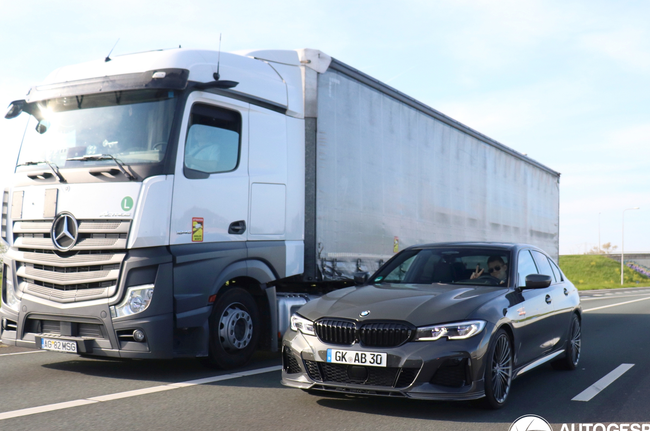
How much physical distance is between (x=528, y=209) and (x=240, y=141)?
10695mm

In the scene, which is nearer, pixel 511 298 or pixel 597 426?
pixel 597 426

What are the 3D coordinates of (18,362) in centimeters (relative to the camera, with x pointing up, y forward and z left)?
(-173, 757, 360)

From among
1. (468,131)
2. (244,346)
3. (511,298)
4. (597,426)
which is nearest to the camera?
(597,426)

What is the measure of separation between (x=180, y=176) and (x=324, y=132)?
258 centimetres

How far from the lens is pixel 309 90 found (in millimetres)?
8421

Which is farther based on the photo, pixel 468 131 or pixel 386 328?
pixel 468 131

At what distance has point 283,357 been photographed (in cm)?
566

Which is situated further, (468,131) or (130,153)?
(468,131)

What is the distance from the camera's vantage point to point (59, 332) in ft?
21.5

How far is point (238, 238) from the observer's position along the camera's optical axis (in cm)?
715

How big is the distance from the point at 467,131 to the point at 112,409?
929 centimetres

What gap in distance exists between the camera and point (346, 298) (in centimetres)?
585

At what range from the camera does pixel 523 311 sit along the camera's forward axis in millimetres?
6109

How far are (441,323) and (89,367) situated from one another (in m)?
4.27

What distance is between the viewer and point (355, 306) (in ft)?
18.1

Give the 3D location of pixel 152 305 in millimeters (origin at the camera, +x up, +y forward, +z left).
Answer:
(-868, 6245, 1666)

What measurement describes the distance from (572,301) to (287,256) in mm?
3543

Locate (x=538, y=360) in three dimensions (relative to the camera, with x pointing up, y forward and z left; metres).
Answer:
(-1.48, 6.61, -2.17)

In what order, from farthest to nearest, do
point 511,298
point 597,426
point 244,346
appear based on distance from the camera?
point 244,346, point 511,298, point 597,426

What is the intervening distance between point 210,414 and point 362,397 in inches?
56.6

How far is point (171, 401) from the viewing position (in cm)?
552

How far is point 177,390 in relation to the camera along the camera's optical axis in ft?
19.7
